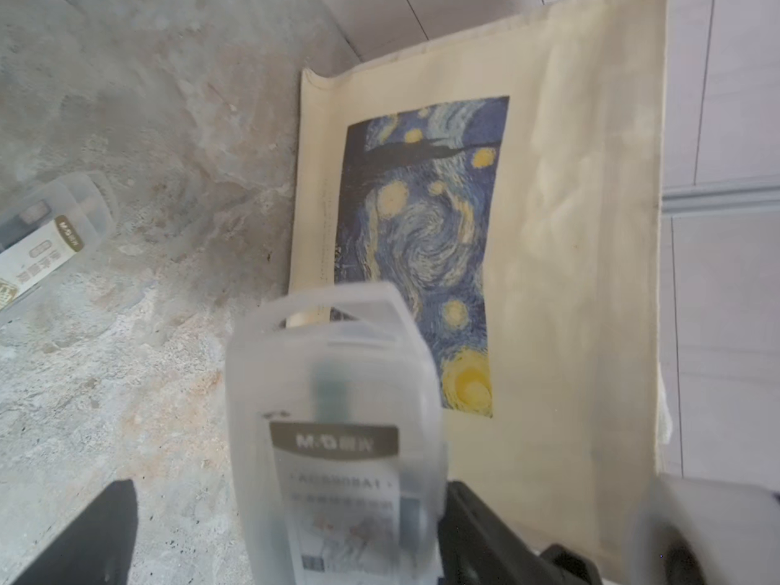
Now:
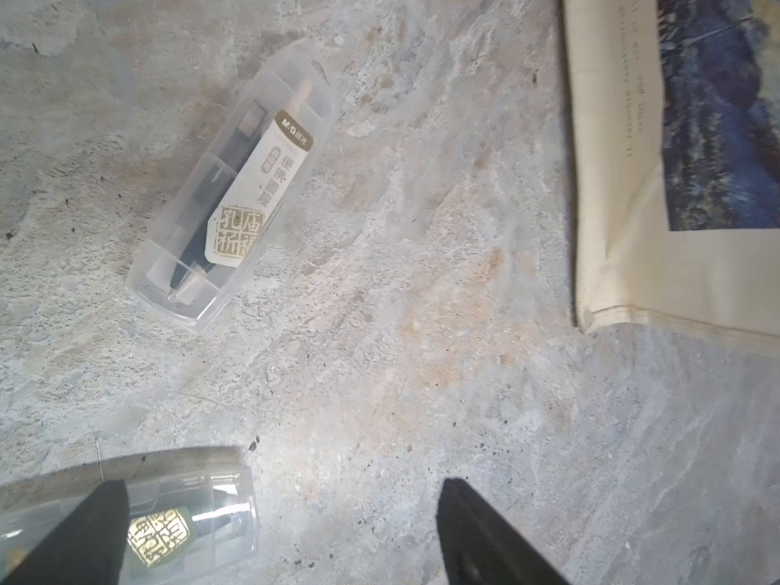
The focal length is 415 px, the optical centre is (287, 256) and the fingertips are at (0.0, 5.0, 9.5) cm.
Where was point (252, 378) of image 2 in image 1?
out of view
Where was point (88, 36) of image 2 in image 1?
out of view
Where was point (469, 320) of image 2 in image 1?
[184, 424]
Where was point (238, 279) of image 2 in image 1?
out of view
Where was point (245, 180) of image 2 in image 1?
[10, 257]
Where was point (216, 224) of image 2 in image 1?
out of view
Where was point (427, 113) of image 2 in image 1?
[187, 255]
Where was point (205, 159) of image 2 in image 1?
out of view
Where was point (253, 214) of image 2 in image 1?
[8, 286]
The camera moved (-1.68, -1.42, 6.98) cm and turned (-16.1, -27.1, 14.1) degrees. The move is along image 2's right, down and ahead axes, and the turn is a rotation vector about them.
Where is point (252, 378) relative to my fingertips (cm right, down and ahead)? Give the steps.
Same point in image 1: out of view, so can't triangulate
Depth ≈ 20.6 cm
Right of the camera ≈ -1.7 cm
Down from the camera ≈ 5.6 cm
From the fingertips = (right, down, depth) − fingertips = (-1.7, 5.6, 20.6) − (0.0, 5.0, 9.5) = (-1.7, 0.6, 11.1) cm
Between the fingers? no
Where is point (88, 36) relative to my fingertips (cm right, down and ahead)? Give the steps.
Same point in image 1: out of view, so can't triangulate
Depth ≈ 17.3 cm
Right of the camera ≈ -8.3 cm
Down from the camera ≈ -8.6 cm
From the fingertips = (right, down, depth) − fingertips = (-8.3, -8.6, 17.3) − (0.0, 5.0, 9.5) = (-8.3, -13.6, 7.8) cm
Between the fingers? no
